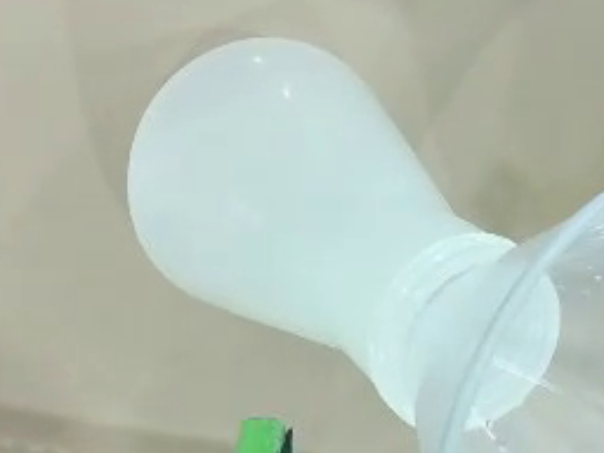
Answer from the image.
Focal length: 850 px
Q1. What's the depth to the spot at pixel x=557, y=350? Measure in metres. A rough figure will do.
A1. 0.18 metres

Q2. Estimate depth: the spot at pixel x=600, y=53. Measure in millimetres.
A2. 379 millimetres

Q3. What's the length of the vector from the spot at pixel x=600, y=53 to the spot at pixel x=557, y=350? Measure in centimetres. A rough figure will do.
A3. 24 centimetres

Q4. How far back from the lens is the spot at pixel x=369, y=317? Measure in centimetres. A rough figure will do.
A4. 19 centimetres

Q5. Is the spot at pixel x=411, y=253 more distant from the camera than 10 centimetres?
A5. Yep

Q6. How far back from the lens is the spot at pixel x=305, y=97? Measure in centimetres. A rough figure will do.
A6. 30 centimetres

